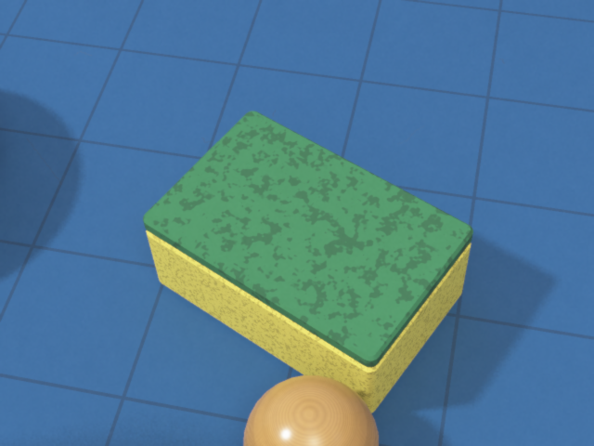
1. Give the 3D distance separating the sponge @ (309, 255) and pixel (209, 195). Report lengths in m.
Roughly 0.041 m.
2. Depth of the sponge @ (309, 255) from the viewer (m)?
Roughly 0.309 m.
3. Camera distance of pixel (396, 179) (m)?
Roughly 0.375 m.
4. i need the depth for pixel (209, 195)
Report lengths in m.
Roughly 0.325 m.
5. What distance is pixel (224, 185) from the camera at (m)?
Roughly 0.327 m.
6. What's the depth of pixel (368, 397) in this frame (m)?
Roughly 0.307 m.
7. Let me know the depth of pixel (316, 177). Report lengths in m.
Roughly 0.328 m.
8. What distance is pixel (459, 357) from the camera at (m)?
Roughly 0.330 m.
